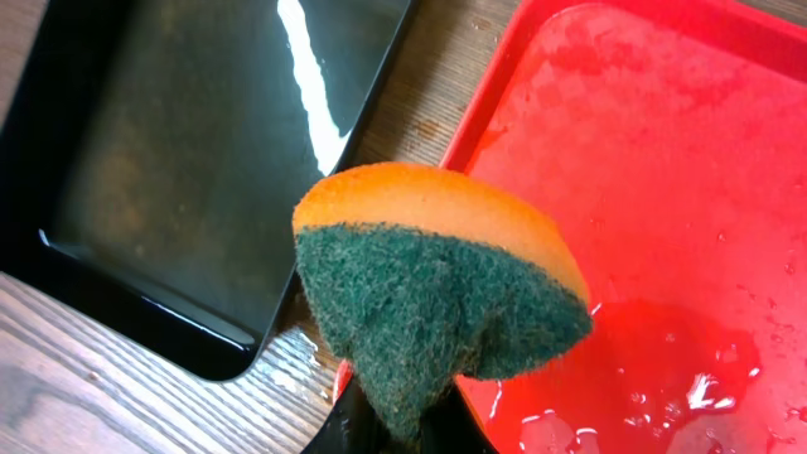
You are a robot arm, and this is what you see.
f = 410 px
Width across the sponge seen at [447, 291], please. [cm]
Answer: 4.5 cm
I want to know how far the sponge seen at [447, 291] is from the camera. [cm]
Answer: 6.5 cm
